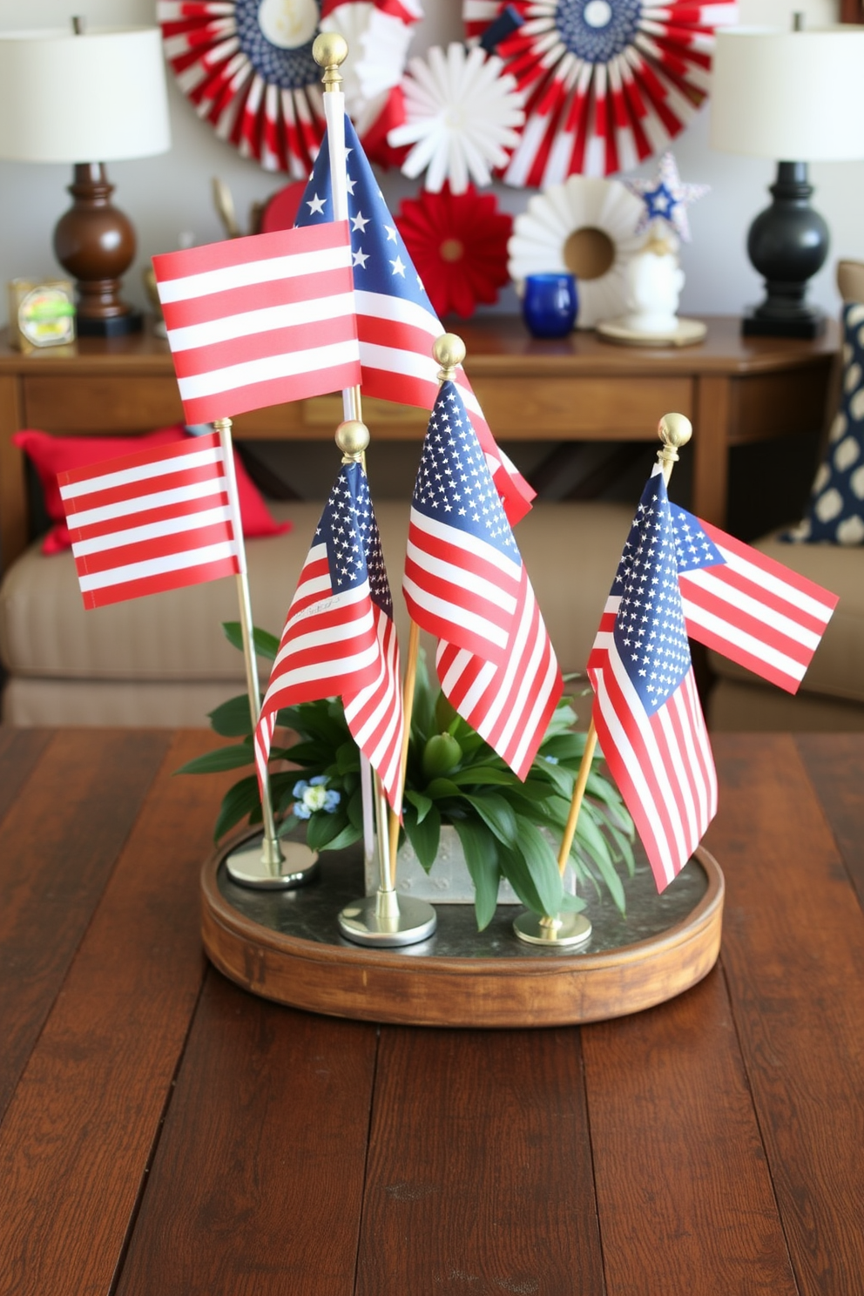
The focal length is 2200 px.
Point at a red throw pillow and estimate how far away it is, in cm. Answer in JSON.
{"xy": [113, 448], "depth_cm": 256.9}
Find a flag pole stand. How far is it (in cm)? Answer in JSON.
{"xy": [579, 923], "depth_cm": 137.5}
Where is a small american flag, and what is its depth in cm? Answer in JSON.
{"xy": [654, 693], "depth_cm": 128.4}
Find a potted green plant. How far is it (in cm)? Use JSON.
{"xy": [434, 793], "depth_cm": 139.0}
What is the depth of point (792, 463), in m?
2.971
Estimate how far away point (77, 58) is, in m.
2.487
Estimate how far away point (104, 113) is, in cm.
252.5
